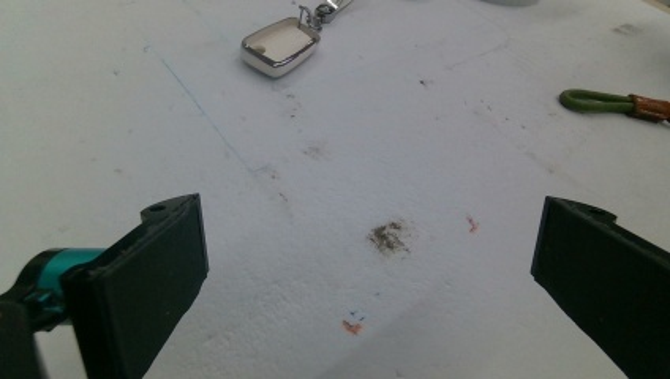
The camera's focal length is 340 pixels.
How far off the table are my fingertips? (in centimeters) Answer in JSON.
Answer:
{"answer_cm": 7.3}
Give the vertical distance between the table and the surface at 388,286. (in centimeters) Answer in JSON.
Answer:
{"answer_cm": 0.0}
